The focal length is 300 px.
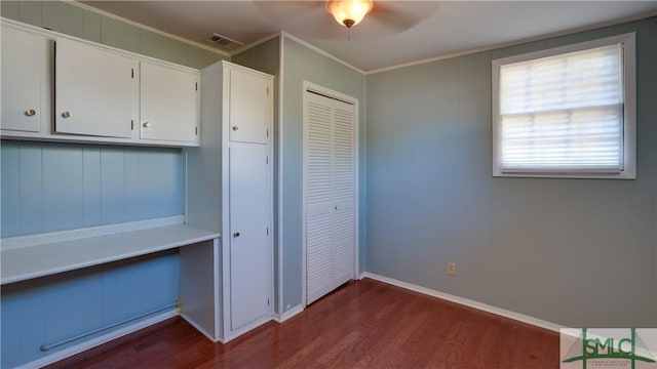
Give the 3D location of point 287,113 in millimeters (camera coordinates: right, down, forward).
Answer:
(-355, -624, 2609)

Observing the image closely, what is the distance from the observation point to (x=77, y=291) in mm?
2117

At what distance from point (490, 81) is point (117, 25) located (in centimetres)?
313

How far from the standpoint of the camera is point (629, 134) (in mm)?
2184

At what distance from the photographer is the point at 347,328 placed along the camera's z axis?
2512mm

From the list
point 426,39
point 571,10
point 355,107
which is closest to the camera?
point 571,10

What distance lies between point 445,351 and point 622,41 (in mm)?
2649

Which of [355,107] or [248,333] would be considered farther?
[355,107]

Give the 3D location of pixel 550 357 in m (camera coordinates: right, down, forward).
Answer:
(1.59, 1.24, 2.13)

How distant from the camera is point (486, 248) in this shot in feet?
9.28

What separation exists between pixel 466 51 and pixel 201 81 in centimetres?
242

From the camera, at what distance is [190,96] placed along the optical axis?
2.39m

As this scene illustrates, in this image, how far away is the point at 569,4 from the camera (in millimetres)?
2010

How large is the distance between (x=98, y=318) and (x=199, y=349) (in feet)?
2.58

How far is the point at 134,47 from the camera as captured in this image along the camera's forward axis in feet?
7.70

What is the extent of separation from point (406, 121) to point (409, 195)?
2.66ft

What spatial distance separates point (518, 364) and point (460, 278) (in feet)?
3.15

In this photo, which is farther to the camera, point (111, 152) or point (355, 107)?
point (355, 107)

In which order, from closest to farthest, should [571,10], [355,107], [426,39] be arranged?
[571,10] → [426,39] → [355,107]

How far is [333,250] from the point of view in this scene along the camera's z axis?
10.4ft

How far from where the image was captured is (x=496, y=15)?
7.14 ft

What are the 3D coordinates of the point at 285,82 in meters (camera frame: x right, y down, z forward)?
(-0.37, -0.88, 2.57)
